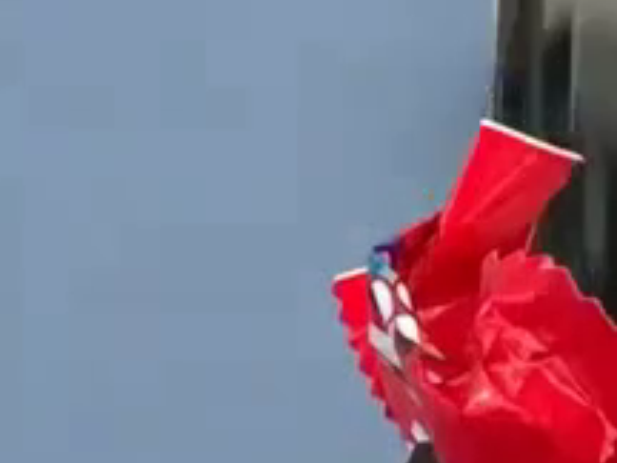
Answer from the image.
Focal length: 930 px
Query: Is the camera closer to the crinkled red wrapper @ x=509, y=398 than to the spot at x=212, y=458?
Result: Yes.
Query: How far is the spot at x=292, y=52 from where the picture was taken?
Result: 12.3 inches.
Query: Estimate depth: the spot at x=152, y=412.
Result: 10.3 inches.
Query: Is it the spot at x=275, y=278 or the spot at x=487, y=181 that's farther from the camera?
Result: The spot at x=275, y=278.
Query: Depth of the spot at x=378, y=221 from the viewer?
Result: 11.8 inches.
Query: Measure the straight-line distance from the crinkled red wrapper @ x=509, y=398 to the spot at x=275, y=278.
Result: 8.3 inches.
